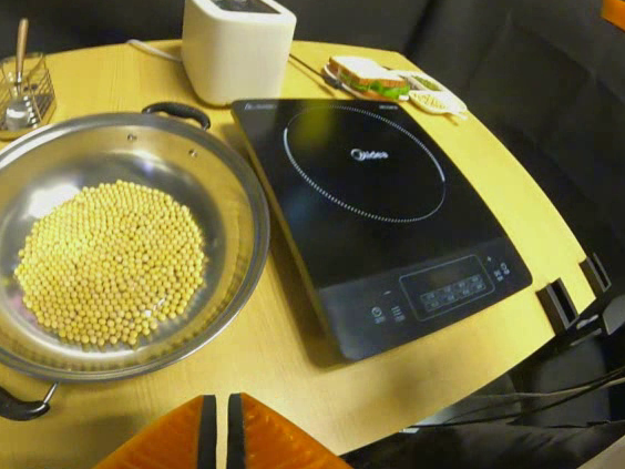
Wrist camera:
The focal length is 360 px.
Check the photo: how much farther is the cooktop seen at column 381, row 218 than the point at column 253, row 365? Answer in mm. Answer: 69
How long would a straight line from the point at column 296, row 362 to the point at column 480, row 360 be? Answer in mm. Answer: 197
what is distance of the point at column 477, row 291 to the camera
Answer in mm. Answer: 309
